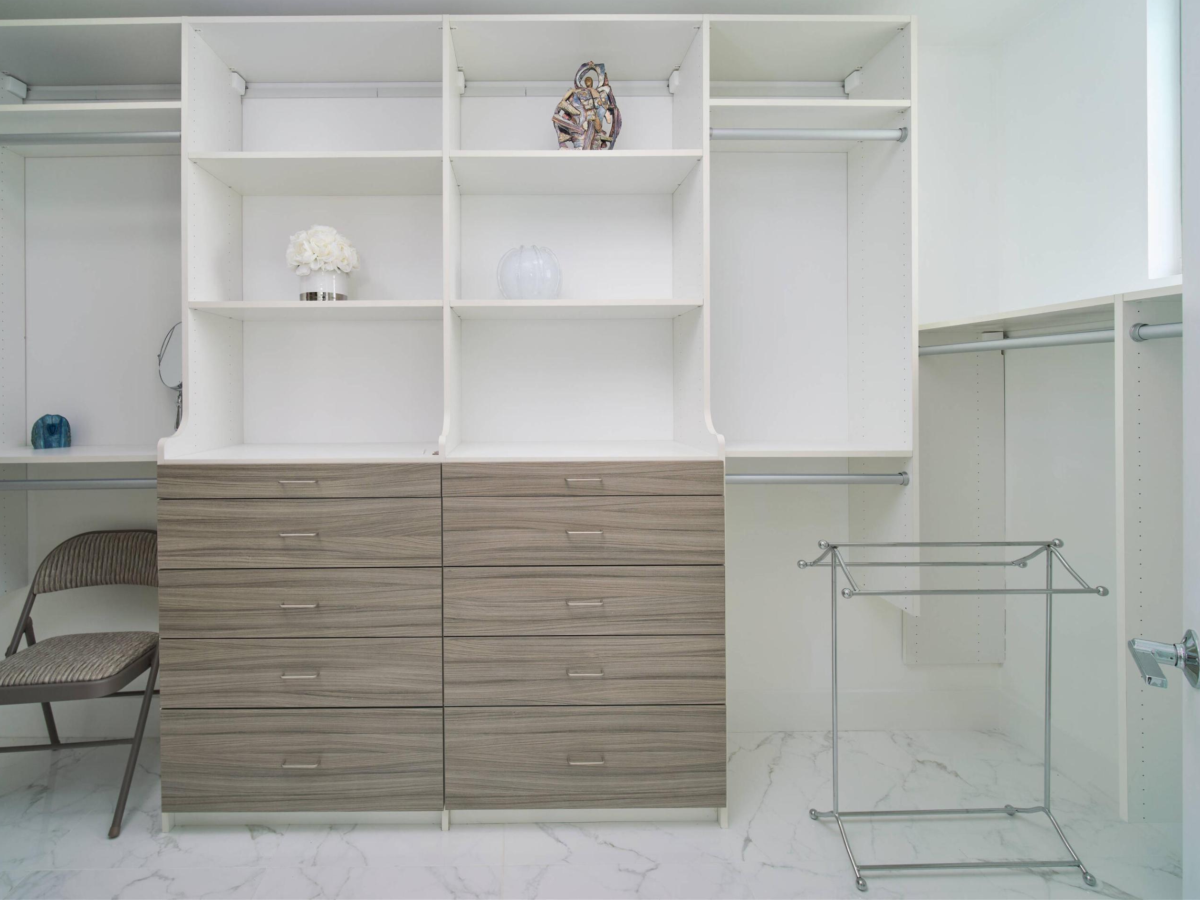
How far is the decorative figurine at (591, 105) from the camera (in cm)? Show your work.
Edges: (590, 61), (590, 149)
True span: about 28.8 cm
Span in the image = 149 - 61 = 88 px
Focal length: about 550 px
Depth = focal length * true span / span in the image = 550 * 28.8 / 88 = 180.0 cm
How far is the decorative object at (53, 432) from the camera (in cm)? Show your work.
Edges: (30, 432), (71, 433)
True span: about 13.9 cm
Span in the image = sqrt((71 - 30)^2 + (433 - 432)^2) = 41 px
Depth = focal length * true span / span in the image = 550 * 13.9 / 41 = 186.5 cm
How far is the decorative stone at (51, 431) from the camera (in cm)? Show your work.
Edges: (30, 431), (71, 431)
True span: about 13.9 cm
Span in the image = 71 - 30 = 41 px
Depth = focal length * true span / span in the image = 550 * 13.9 / 41 = 186.5 cm
